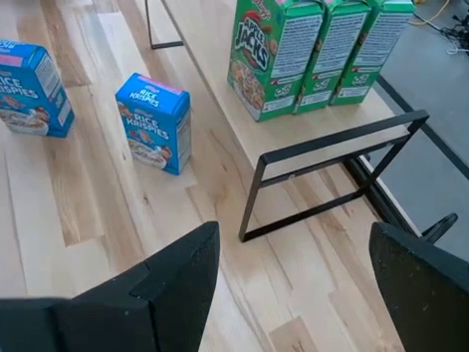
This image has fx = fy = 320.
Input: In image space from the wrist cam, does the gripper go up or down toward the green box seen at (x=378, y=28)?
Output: Up.
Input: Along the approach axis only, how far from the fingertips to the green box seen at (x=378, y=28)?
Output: 22 cm.
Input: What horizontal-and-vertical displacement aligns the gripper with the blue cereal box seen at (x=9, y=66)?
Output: Left 29 cm / up 5 cm.
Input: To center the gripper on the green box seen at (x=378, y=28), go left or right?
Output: Right.
